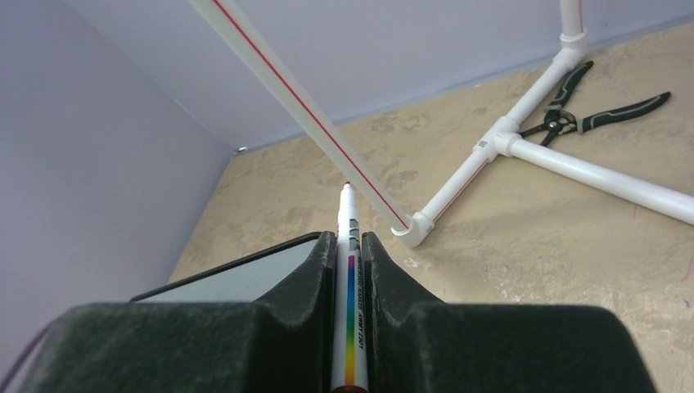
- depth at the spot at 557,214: 428 mm
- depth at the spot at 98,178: 751 mm
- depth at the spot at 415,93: 722 mm
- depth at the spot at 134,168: 814 mm
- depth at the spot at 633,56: 493 mm
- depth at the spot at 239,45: 273 mm
